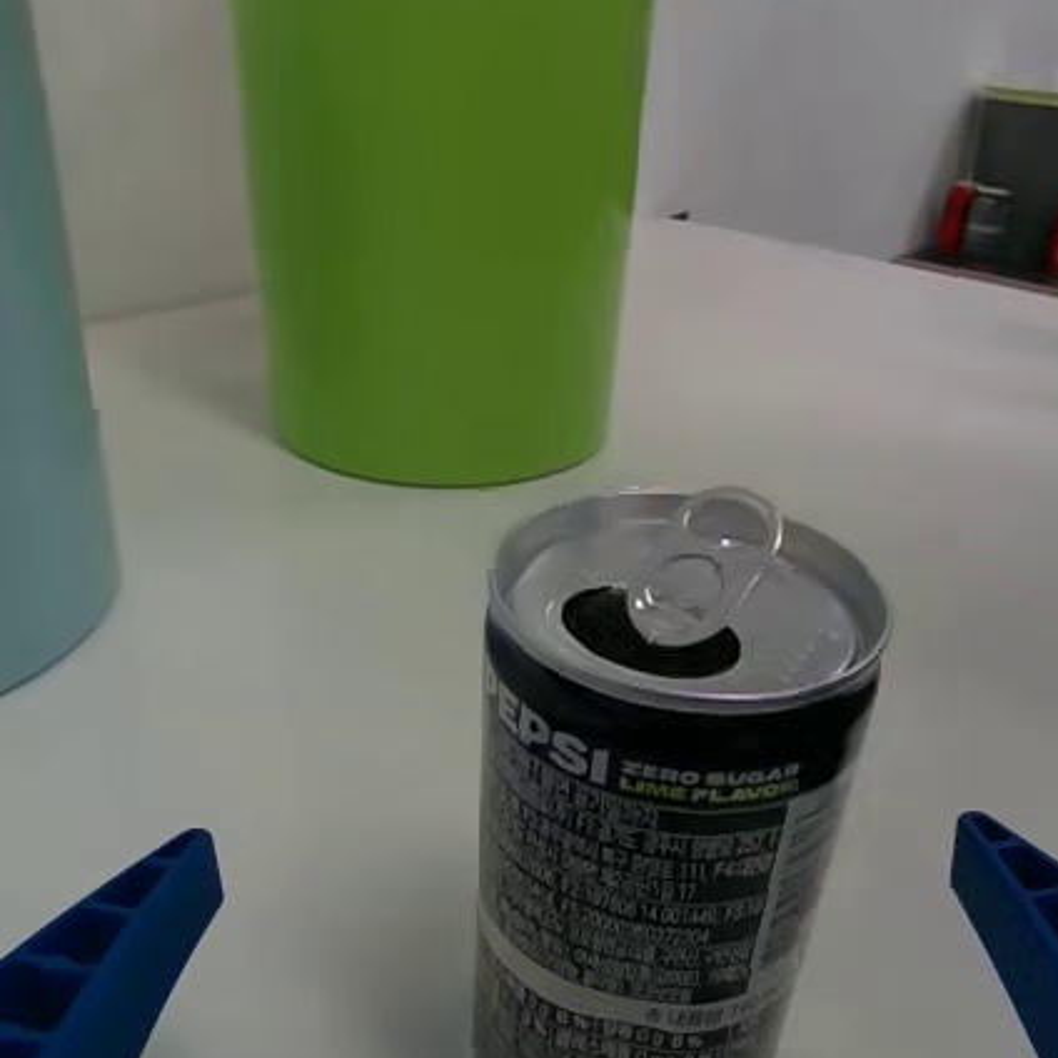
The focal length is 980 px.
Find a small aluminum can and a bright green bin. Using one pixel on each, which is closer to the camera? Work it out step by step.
Small aluminum can: pixel (662, 872), depth ≈ 11.9 cm
Bright green bin: pixel (435, 121), depth ≈ 32.2 cm
Compare the depths: 11.9 < 32.2
Answer: small aluminum can
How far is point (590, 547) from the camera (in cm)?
13.9
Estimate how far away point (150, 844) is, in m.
0.22
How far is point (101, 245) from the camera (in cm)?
53.1
